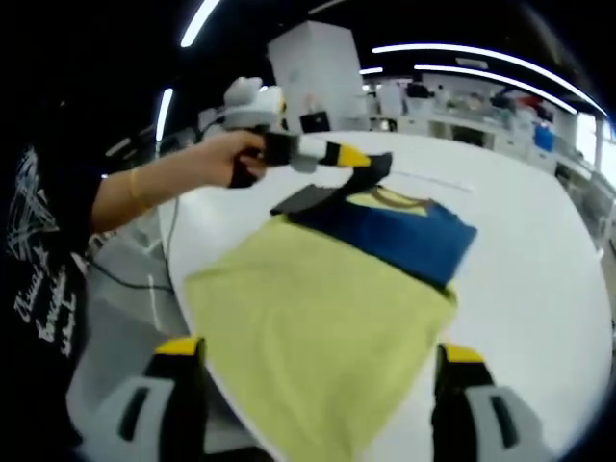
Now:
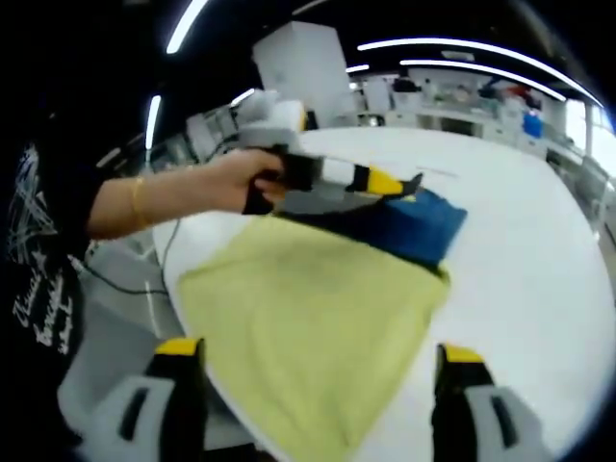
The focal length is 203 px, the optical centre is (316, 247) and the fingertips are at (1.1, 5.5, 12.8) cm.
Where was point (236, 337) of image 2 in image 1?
[241, 342]
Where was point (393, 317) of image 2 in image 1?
[398, 333]
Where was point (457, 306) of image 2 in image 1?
[464, 325]
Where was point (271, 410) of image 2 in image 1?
[275, 414]
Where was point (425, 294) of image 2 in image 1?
[432, 312]
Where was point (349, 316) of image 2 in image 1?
[355, 328]
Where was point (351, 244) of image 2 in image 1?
[360, 256]
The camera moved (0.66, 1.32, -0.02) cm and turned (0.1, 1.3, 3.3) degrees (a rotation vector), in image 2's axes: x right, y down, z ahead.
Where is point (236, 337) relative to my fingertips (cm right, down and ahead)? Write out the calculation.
Match in image 1: (241, 342)
Lens distortion: too large to triangulate
Estimated depth ≈ 20.9 cm
Right of the camera ≈ -9.4 cm
Down from the camera ≈ 10.5 cm
From the fingertips = (right, down, depth) - fingertips = (-9.4, 10.5, 20.9) - (1.1, 5.5, 12.8) = (-10.5, 5.0, 8.1) cm
If I closed now, would that point be between the fingertips? no
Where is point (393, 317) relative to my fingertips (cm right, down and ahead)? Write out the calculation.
Match in image 1: (398, 333)
Lens distortion: too large to triangulate
Estimated depth ≈ 18.2 cm
Right of the camera ≈ 7.6 cm
Down from the camera ≈ 6.8 cm
From the fingertips = (right, down, depth) - fingertips = (7.6, 6.8, 18.2) - (1.1, 5.5, 12.8) = (6.5, 1.3, 5.4) cm
If I closed now, would that point be between the fingertips? no
